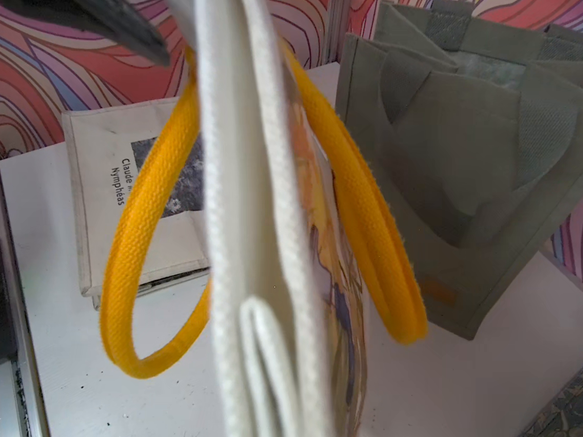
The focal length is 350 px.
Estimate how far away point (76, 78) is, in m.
0.632
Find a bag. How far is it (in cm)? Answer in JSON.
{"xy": [483, 135], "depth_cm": 32.7}
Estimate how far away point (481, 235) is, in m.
0.355
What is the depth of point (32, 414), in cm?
39.7
